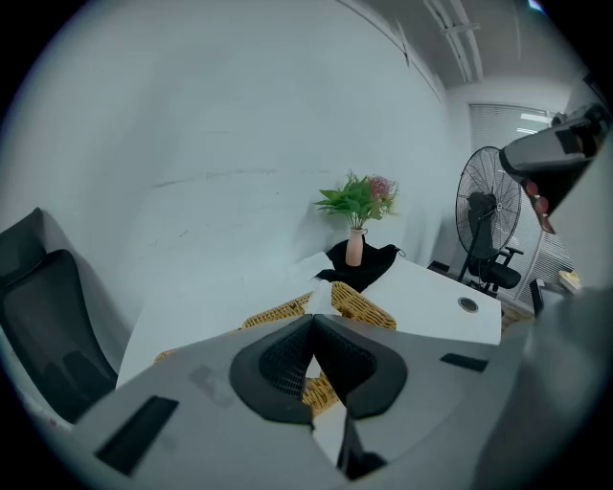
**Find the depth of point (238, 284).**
39.4cm

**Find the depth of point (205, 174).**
29.0cm

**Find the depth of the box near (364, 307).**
19.1cm

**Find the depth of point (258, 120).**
30.6cm

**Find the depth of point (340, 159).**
47.3cm

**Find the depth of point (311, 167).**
42.8cm

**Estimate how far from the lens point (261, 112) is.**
30.1cm

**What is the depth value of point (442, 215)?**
150.3cm

